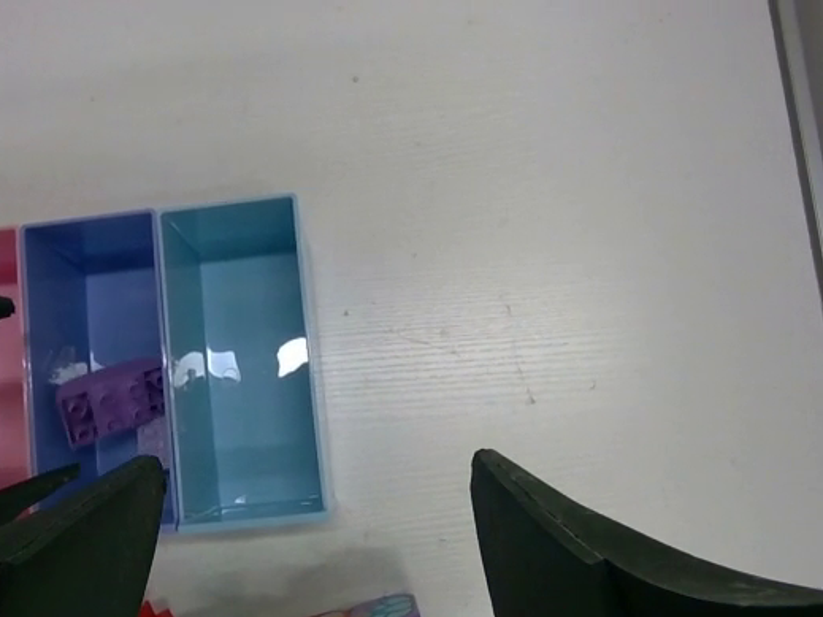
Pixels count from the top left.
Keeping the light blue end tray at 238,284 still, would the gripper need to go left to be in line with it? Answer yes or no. yes
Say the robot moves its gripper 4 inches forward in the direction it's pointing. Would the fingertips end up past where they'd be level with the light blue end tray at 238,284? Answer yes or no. no
